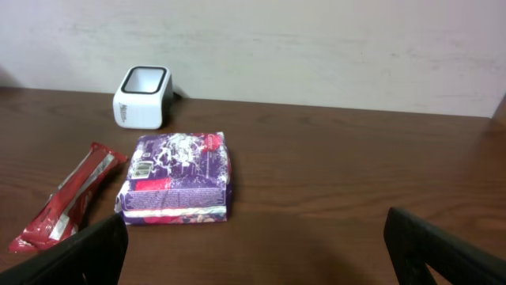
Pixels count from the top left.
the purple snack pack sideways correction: 7.9 centimetres to the left
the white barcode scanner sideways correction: 19.3 centimetres to the left
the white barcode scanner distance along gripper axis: 37.4 centimetres
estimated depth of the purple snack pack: 27.0 centimetres
